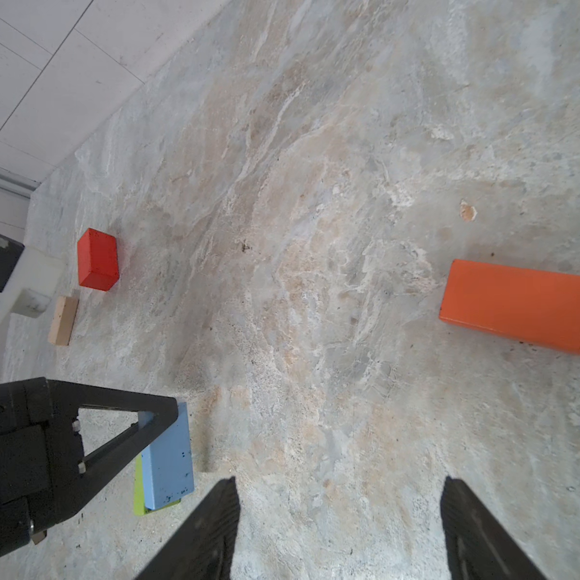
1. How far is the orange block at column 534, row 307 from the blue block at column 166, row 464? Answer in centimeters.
24.2 centimeters
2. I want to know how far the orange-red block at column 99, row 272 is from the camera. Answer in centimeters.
36.6 centimeters
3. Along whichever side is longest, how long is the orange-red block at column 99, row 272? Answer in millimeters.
66 millimeters
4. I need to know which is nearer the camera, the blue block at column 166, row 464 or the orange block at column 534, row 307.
the orange block
